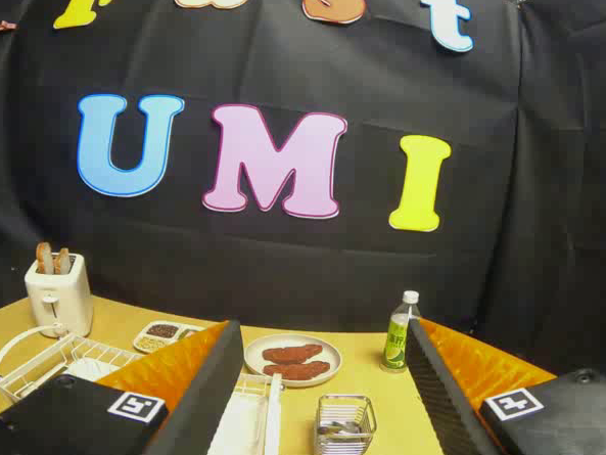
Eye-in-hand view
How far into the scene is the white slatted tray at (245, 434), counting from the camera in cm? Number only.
41.5

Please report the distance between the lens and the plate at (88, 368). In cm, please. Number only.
48.4

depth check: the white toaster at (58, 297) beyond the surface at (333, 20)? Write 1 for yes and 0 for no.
0

